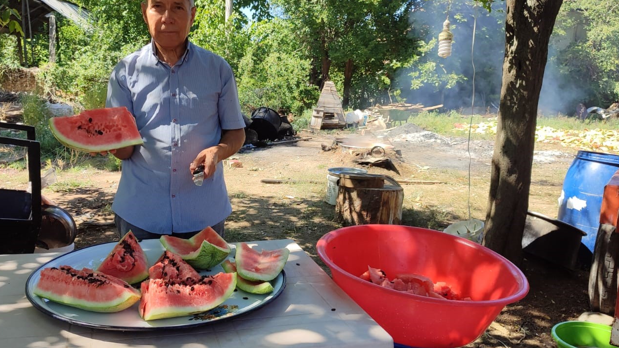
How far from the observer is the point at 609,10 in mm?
22239

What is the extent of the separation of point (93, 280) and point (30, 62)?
26.1 metres

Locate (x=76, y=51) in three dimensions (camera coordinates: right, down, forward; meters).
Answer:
(-10.07, -5.30, 19.99)

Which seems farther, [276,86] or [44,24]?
[44,24]

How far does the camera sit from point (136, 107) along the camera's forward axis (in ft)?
7.72

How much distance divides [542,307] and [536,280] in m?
0.47

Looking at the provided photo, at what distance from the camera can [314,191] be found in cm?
846

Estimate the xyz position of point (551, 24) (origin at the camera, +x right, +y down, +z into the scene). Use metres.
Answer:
(2.04, -1.27, 4.20)

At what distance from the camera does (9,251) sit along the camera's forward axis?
2.49 m

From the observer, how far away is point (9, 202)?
3149 mm

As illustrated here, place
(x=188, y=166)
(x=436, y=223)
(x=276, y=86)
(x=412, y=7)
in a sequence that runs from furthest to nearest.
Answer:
(x=412, y=7) → (x=276, y=86) → (x=436, y=223) → (x=188, y=166)

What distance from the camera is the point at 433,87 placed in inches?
878

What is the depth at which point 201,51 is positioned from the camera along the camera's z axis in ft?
7.96

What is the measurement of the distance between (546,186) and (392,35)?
44.6 ft

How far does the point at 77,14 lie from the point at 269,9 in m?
9.73

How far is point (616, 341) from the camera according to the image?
2950mm

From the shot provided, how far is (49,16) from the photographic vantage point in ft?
69.9

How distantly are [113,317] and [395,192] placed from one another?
5101mm

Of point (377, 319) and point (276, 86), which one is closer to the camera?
point (377, 319)

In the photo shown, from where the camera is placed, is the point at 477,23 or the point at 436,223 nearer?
the point at 436,223

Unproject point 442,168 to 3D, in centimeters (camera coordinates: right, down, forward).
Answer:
(289, -12, 1069)

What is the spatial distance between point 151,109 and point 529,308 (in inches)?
146

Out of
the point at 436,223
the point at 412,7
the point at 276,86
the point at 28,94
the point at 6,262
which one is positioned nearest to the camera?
the point at 6,262
